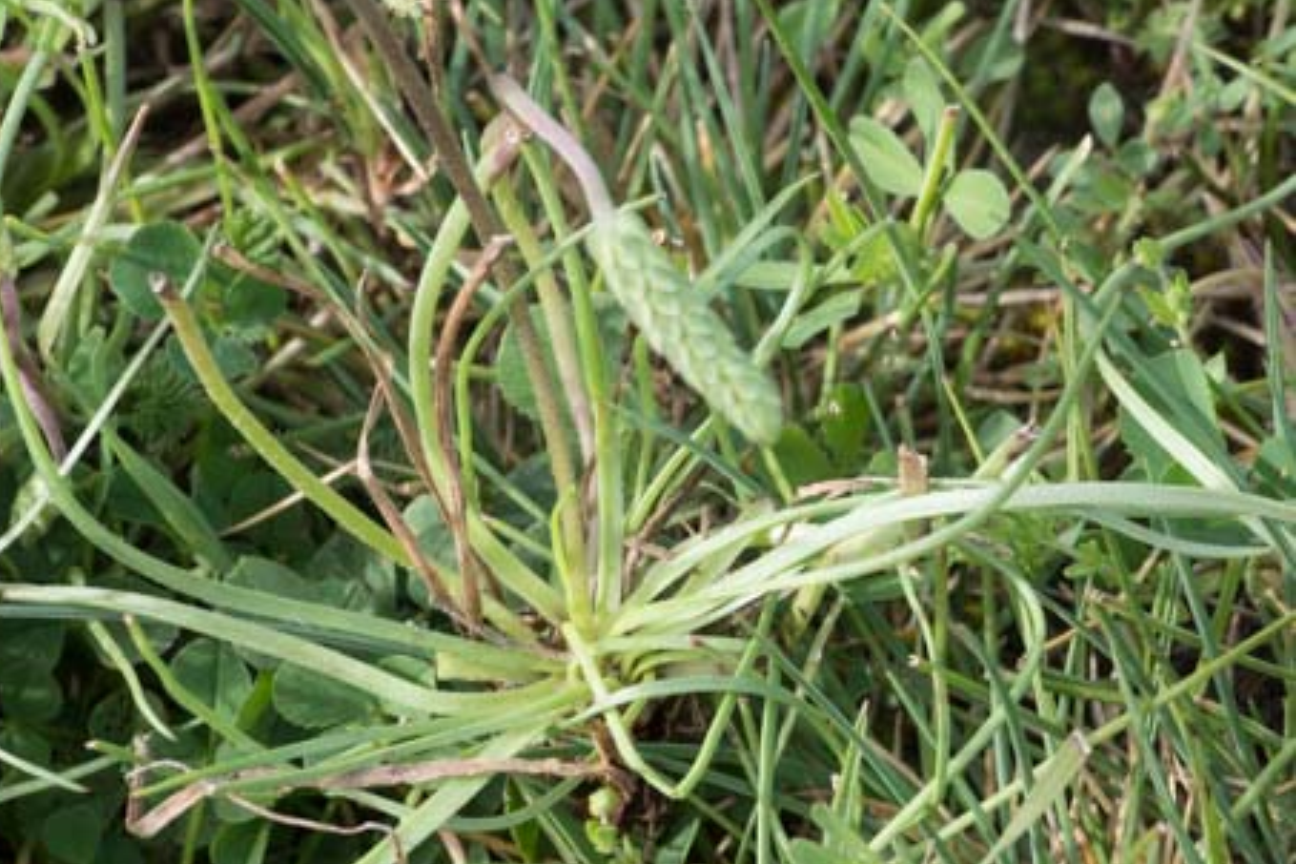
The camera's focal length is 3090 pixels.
Operator: Depth of the green seed pod located at (685,327) from the viewer, in m? Answer in a sentence.
Robot: The depth is 0.286 m.
Operator: Checking: how far is the surface at (479,656) from my camera right now, in m? Answer in a sentence.
Robot: The surface at (479,656) sits about 0.362 m away.
Operator: The surface at (522,118) — depth, in m? Tell me briefly.
Robot: Roughly 0.324 m.
Operator: Looking at this photo, what's the depth of the surface at (599,699), in m? Answer in a sentence.
Robot: It's roughly 0.351 m from the lens.
Operator: Let me know the depth of the surface at (479,750). Measure in m. Answer in a sentence.
Robot: Its depth is about 0.362 m.
Operator: Please compute the straight-line distance between the green seed pod located at (685,327) and the surface at (599,699). Measure in m. Tell me briefly.
Robot: ~0.075 m
Operator: how far is it the surface at (522,118) to the surface at (479,750)
Measure in m. Answer in a sentence.
Robot: That's roughly 0.078 m.
